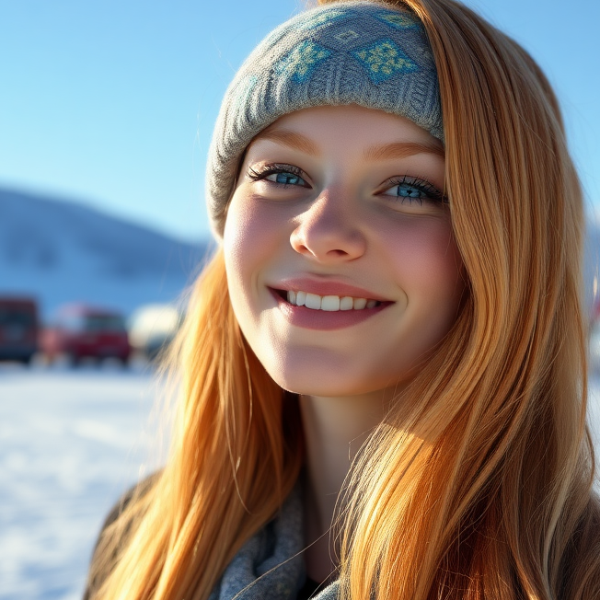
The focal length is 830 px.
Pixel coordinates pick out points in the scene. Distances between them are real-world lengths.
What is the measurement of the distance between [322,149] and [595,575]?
813mm

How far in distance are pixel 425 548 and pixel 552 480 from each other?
23cm

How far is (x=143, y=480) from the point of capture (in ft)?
6.63

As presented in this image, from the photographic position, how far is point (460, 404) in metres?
1.33

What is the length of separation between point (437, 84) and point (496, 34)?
169 mm

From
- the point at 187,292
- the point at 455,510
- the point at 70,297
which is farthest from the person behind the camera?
the point at 70,297

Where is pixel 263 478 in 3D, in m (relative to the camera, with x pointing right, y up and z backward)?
(-0.08, -0.40, -1.83)

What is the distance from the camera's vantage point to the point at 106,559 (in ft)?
6.26

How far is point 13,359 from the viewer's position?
726 inches

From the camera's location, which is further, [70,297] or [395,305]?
[70,297]

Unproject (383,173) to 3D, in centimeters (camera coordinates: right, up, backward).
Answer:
(14, 22, -143)

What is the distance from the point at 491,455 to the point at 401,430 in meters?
0.15

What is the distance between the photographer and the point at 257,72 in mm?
1533

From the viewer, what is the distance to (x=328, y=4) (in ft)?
5.15

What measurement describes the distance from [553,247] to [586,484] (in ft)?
1.29

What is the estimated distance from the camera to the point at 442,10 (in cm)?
149

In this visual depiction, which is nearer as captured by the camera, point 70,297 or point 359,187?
point 359,187

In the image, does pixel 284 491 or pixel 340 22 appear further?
pixel 284 491

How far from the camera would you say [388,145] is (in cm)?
142

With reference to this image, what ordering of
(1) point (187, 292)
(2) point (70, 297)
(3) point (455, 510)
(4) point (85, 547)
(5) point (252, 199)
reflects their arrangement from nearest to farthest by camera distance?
(3) point (455, 510) → (5) point (252, 199) → (1) point (187, 292) → (4) point (85, 547) → (2) point (70, 297)

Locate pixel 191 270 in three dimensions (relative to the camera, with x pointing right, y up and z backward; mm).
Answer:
(-306, 84, -2364)

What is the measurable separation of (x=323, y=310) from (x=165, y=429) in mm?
884

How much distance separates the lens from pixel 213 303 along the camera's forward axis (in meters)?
1.96
